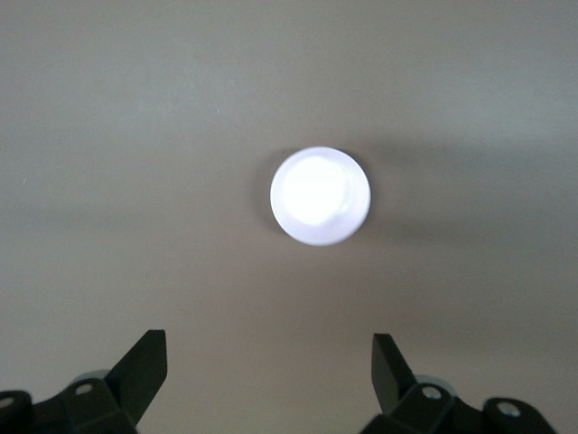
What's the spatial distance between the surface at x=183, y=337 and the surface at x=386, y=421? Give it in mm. 491 millimetres
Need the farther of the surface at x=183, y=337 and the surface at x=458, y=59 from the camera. The surface at x=183, y=337
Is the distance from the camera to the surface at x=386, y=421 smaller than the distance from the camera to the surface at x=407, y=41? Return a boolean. True
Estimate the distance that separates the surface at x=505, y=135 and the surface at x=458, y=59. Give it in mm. 112 millimetres
